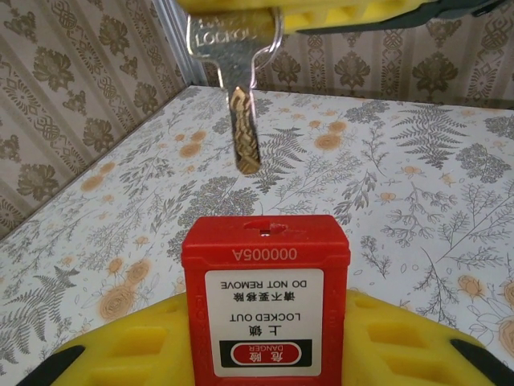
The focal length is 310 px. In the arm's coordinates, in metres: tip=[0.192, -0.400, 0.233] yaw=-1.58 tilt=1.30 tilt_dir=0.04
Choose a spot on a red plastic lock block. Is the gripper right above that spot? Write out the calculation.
Red plastic lock block: at (265, 274)
Spot straight below the gripper: (265, 308)
Gap right in the image ≈ 0.005 m
Gap up in the image ≈ -0.006 m (measured in the arm's xy plane; from this camera angle, the point appears above the landing spot)
Image right, in the arm's axes = (cos(yaw), sin(yaw)) = (cos(-1.58), sin(-1.58)) = (-0.009, -1.000)
Image up, in the arm's axes = (-sin(yaw), cos(yaw)) = (1.000, -0.009)
Move = gap right × image right + gap up × image up = 0.005 × (-0.009, -1.000) + (-0.006) × (1.000, -0.009) = (-0.006, -0.005) m
New position = tip + move = (0.192, -0.400) + (-0.006, -0.005) = (0.186, -0.405) m
Distance to move = √((-0.006)² + (-0.005)²) = 0.008 m
Lined up (within 0.02 m)? 0.008 < 0.02, so yes
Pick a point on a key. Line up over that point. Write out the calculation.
Key: at (241, 96)
Spot straight below the gripper: (265, 308)
Gap right in the image ≈ 0.005 m (measured in the arm's xy plane; from this camera angle, the point appears left of the landing spot)
Gap up in the image ≈ 0.031 m
Image right, in the arm's axes = (cos(yaw), sin(yaw)) = (cos(-1.58), sin(-1.58)) = (-0.009, -1.000)
Image up, in the arm's axes = (-sin(yaw), cos(yaw)) = (1.000, -0.009)
Move = gap right × image right + gap up × image up = 0.005 × (-0.009, -1.000) + 0.031 × (1.000, -0.009) = (0.031, -0.005) m
New position = tip + move = (0.192, -0.400) + (0.031, -0.005) = (0.223, -0.405) m
Distance to move = √(0.031² + (-0.005)²) = 0.031 m
Lined up to begin with (within 0.02 m)? 0.031 ≥ 0.02, so no
